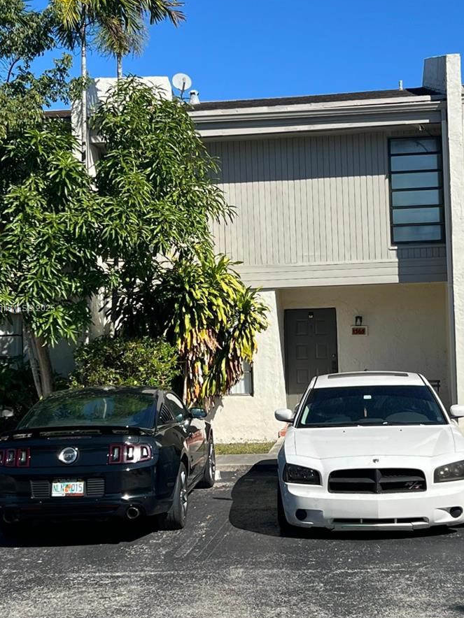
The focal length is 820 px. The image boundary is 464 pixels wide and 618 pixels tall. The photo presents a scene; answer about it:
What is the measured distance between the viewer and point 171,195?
41.2ft

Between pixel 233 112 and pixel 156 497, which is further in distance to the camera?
pixel 233 112

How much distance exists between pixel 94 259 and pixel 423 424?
19.2 feet

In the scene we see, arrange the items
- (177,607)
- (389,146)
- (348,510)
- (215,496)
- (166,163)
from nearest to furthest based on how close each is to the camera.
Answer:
(177,607), (348,510), (215,496), (166,163), (389,146)

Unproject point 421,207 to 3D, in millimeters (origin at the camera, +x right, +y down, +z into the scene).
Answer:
(3460, -1845, 14825)

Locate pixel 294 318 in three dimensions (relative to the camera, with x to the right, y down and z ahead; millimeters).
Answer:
(1254, 188, 16204)

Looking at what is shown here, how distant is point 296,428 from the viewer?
8.40 meters

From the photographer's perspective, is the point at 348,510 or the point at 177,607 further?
the point at 348,510

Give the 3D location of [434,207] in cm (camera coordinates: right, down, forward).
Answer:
(370, -184, 1480)

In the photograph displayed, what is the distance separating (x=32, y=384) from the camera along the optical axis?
570 inches

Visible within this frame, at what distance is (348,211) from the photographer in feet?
48.8

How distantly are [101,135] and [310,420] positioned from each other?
7260 mm

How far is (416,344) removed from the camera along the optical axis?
1588 cm

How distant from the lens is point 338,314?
52.6ft

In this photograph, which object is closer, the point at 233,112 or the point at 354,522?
the point at 354,522

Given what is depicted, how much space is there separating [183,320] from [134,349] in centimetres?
110

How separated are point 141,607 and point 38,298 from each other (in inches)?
262

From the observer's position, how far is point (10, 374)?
14401 mm

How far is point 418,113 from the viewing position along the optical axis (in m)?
14.4

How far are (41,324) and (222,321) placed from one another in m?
3.14

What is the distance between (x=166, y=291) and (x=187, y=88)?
17.1 ft

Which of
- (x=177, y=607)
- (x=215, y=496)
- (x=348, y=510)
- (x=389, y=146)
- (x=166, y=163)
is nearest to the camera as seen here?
(x=177, y=607)

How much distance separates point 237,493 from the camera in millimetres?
9976
